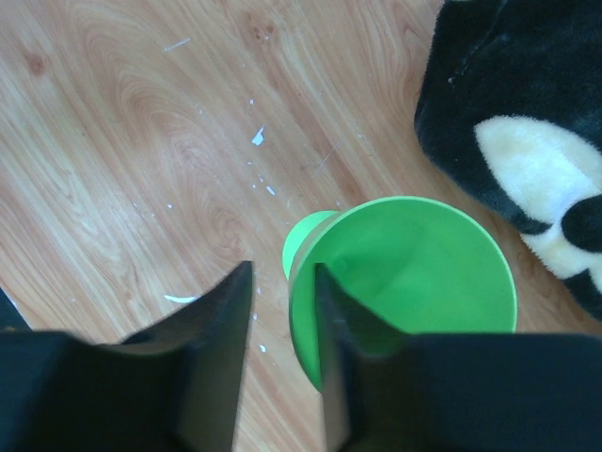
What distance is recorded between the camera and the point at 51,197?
27.5 cm

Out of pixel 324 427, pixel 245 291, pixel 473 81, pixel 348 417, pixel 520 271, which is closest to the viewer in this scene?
pixel 348 417

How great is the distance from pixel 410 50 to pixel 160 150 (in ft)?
0.704

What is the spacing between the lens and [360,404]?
5.4 cm

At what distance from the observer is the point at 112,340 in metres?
0.282

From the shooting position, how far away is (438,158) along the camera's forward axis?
20.6 cm

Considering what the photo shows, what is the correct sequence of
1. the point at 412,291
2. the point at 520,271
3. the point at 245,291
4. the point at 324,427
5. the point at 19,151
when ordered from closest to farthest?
the point at 324,427
the point at 245,291
the point at 412,291
the point at 19,151
the point at 520,271

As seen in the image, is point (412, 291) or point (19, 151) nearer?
point (412, 291)

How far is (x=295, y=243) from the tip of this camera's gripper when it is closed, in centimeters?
14.0

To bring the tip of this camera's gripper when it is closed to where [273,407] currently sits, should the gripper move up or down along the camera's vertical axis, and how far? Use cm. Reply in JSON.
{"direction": "down", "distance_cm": 12.9}

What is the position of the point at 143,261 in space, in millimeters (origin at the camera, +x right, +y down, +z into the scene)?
(-120, 29, 282)

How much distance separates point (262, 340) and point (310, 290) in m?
0.172

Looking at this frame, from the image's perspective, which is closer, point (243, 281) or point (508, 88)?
point (243, 281)

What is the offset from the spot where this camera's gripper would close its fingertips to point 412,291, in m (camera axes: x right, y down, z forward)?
(0.058, 0.011, 0.015)

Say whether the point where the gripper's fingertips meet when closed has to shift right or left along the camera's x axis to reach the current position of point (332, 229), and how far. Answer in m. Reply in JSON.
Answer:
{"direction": "right", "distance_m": 0.019}

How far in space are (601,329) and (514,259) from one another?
104 millimetres

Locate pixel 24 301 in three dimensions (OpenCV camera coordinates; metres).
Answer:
(-0.208, 0.060, 0.276)

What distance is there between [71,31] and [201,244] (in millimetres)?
187

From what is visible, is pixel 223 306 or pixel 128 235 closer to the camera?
pixel 223 306

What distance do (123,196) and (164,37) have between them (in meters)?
0.126

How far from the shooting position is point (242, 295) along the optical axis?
0.360 ft

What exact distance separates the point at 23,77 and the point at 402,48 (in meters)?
0.292

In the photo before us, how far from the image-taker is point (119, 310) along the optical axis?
28.2 cm

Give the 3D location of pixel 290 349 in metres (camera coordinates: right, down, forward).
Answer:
(-0.006, 0.102, 0.294)

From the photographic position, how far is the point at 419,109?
26.0 centimetres

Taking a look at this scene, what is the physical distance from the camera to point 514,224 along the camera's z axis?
188 mm

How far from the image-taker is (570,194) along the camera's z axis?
175 millimetres
